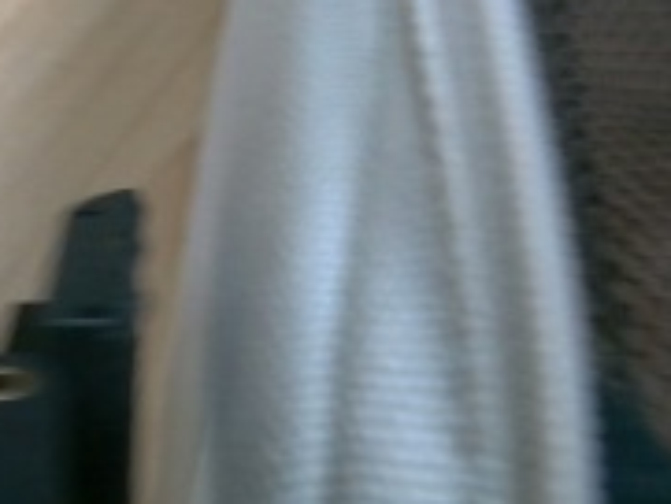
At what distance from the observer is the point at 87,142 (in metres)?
0.173

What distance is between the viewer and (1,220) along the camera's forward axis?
0.153m

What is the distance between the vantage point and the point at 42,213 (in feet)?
0.519

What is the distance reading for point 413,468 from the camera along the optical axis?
6.8 cm

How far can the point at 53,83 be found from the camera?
0.177 m

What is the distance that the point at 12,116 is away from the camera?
0.549ft
